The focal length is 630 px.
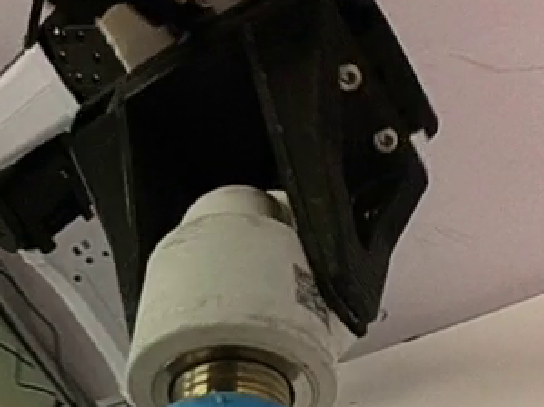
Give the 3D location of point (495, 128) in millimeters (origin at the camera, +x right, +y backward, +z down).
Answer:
(242, -653, -86)

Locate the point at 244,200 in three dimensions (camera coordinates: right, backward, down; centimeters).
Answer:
(-0.6, -13.2, -0.1)

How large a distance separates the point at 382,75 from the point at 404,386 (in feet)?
1.863

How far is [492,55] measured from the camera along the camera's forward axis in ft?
2.043

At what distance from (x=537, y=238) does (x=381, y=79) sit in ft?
1.967

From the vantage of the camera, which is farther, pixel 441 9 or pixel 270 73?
pixel 441 9

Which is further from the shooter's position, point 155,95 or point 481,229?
point 481,229

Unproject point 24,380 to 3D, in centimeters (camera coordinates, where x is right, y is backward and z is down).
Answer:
(-38.6, -89.7, 27.2)

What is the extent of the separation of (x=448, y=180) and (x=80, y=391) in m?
0.591

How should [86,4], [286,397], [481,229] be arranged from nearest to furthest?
[286,397] → [86,4] → [481,229]

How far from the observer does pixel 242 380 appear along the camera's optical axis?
3.72 inches

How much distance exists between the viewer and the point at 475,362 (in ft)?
2.150

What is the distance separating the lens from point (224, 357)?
0.317 feet

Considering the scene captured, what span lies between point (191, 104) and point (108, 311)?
0.394 meters

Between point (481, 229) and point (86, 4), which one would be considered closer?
point (86, 4)

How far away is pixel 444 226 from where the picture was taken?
2.314ft

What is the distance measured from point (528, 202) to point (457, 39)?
0.204 m

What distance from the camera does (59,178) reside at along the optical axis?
492 millimetres

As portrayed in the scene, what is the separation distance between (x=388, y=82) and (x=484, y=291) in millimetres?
617

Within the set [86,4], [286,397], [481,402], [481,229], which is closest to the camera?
[286,397]

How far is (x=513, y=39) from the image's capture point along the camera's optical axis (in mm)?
614

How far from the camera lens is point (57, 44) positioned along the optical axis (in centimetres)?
32.4

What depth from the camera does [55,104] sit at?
370mm
